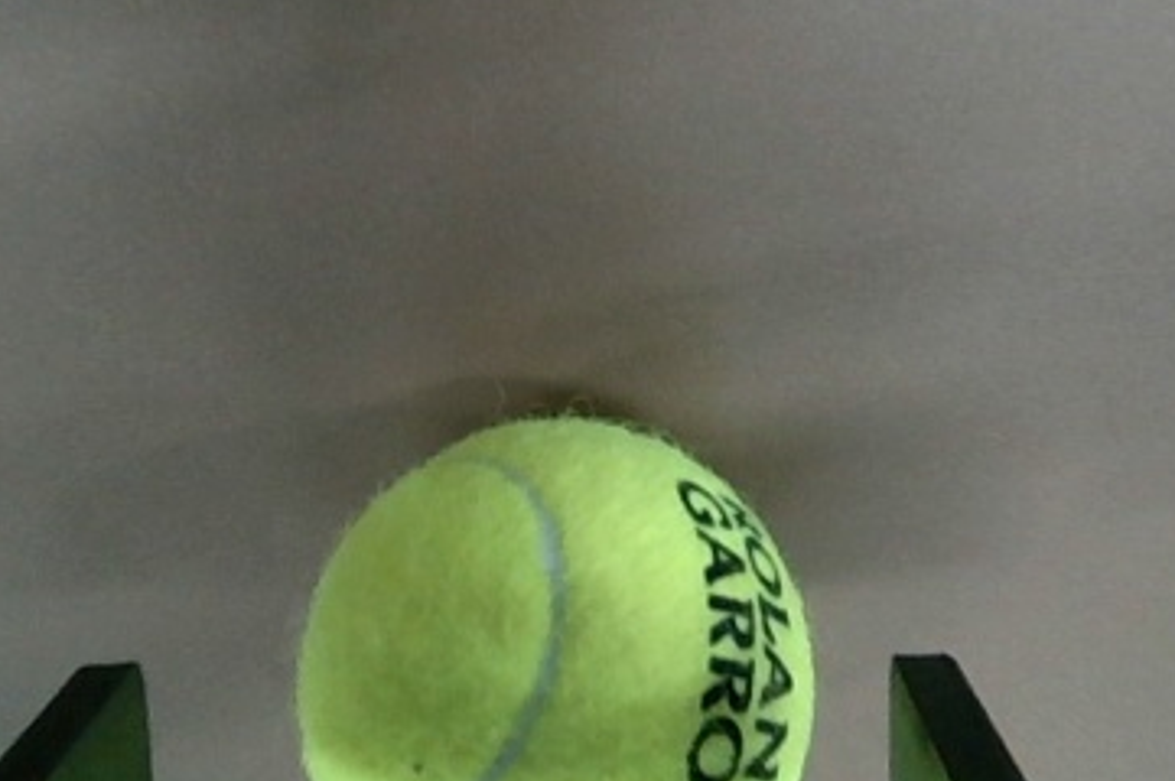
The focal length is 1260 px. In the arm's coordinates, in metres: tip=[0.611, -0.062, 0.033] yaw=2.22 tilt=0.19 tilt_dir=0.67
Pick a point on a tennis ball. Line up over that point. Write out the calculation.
Tennis ball: pixel (558, 694)
Going straight down, the gripper lands at: (520, 681)
Gap right in the image ≈ 0.005 m
Gap up in the image ≈ 0.014 m
Image right, in the arm's axes = (cos(yaw), sin(yaw)) = (cos(2.22), sin(2.22)) = (-0.605, 0.797)
Image up, in the arm's axes = (-sin(yaw), cos(yaw)) = (-0.797, -0.605)
Move = gap right × image right + gap up × image up = 0.005 × (-0.605, 0.797) + 0.014 × (-0.797, -0.605) = (-0.014, -0.004) m
Goal = tip + move = (0.611, -0.062) + (-0.014, -0.004) = (0.597, -0.066) m
Length of the move = √((-0.014)² + (-0.004)²) = 0.015 m
Lined up before the move (within 0.02 m)? 0.015 < 0.02, so yes
